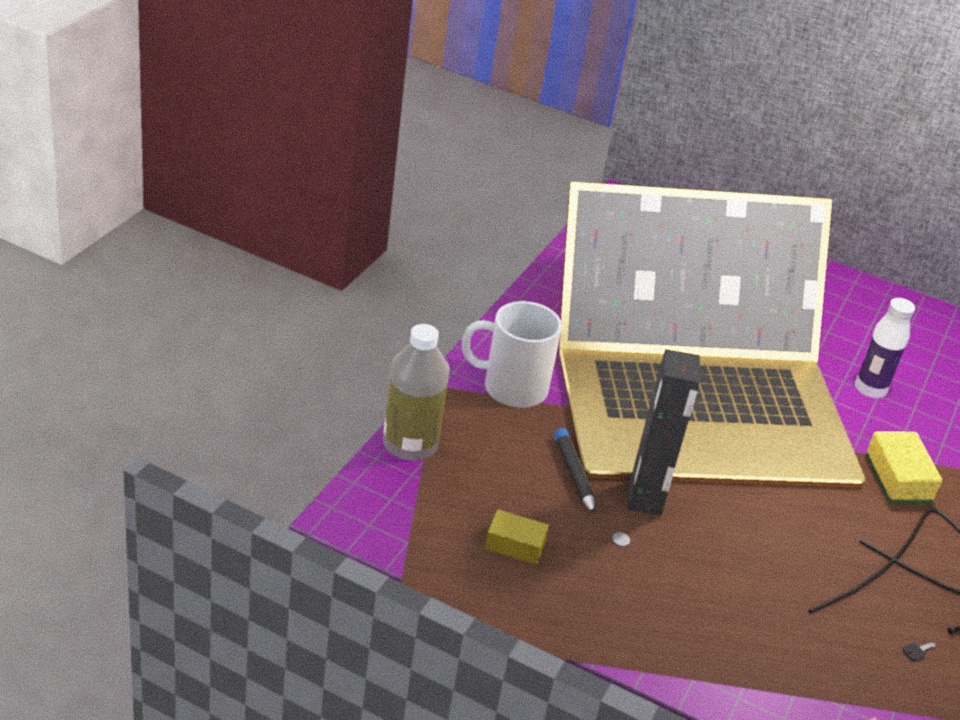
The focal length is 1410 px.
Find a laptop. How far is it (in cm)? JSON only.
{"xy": [712, 306], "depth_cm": 185.7}
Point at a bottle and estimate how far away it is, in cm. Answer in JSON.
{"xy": [885, 350], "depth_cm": 181.2}
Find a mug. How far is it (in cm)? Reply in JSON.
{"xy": [518, 358], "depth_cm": 170.5}
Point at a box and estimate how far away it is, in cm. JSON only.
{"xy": [664, 431], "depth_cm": 155.4}
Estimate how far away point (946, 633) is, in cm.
154.4
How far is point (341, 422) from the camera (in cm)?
263.3
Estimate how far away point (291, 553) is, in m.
1.141
